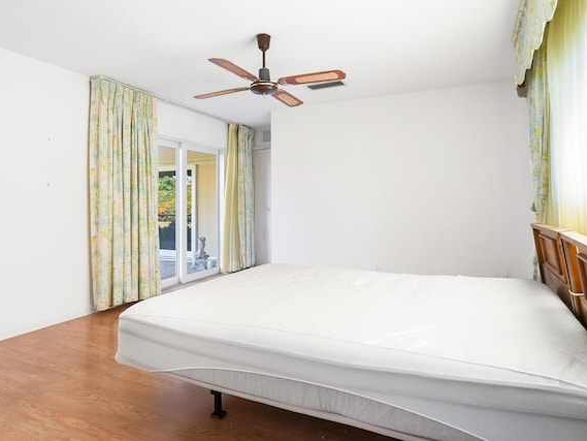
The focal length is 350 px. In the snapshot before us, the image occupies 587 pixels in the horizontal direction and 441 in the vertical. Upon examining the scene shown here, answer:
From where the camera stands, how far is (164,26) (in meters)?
2.71

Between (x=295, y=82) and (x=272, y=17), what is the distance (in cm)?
48

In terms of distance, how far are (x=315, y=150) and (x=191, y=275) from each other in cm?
258

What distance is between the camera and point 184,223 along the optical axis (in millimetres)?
5034

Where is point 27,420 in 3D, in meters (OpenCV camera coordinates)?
(-1.42, 1.07, 1.82)

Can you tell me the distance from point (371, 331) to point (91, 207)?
132 inches

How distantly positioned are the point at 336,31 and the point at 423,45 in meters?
0.86

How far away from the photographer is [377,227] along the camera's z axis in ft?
15.3

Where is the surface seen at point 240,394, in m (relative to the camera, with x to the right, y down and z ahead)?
(-0.23, 0.74, 1.50)

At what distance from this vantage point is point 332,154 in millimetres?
4875

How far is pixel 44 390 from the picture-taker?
6.95 ft

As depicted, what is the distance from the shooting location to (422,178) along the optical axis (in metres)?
4.48

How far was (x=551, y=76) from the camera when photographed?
2436 millimetres

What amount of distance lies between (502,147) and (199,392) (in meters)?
4.06

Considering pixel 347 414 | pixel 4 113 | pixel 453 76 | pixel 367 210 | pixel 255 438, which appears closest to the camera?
pixel 347 414

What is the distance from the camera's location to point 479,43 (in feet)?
10.4

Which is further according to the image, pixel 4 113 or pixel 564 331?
pixel 4 113

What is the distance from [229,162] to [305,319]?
458 centimetres

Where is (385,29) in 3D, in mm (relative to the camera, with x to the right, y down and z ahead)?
(728, -1520, 2852)

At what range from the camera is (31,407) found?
1.95 meters

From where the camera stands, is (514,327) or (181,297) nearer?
(514,327)

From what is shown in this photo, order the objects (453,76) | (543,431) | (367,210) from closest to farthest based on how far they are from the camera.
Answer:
(543,431) → (453,76) → (367,210)

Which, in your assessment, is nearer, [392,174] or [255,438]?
[255,438]
